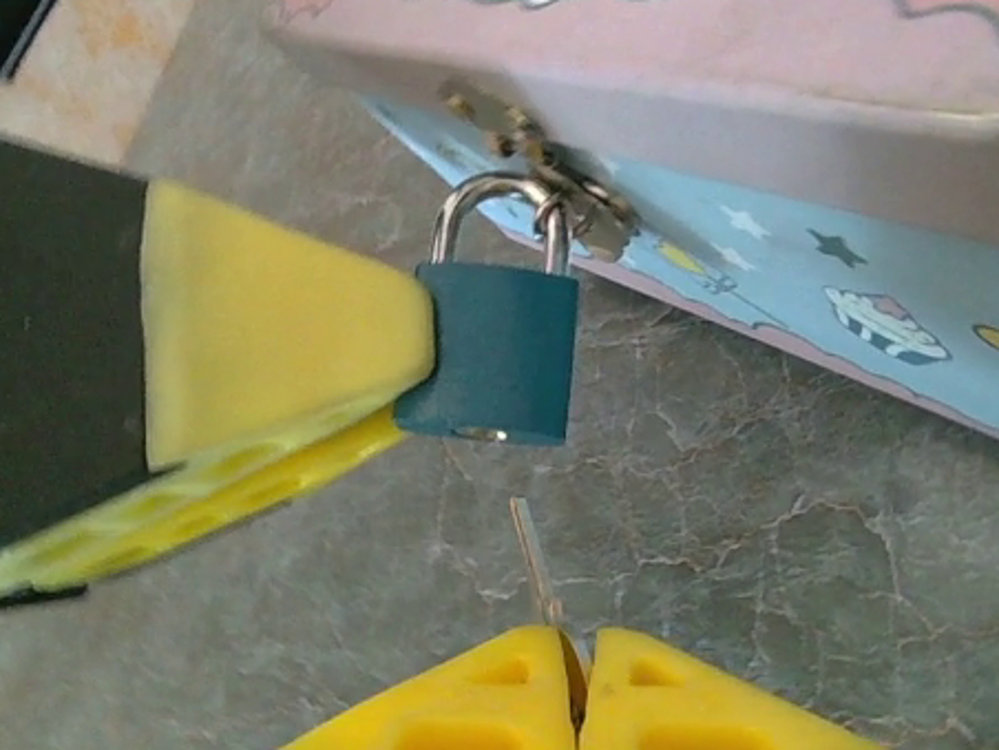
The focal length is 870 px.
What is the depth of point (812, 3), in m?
0.07
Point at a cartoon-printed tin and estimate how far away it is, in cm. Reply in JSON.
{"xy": [867, 47], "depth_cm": 6.9}
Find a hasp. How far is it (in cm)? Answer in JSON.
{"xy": [535, 175], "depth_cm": 13.2}
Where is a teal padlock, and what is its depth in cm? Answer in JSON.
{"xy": [498, 344], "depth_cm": 12.3}
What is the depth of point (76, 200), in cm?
10.4
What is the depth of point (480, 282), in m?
0.12
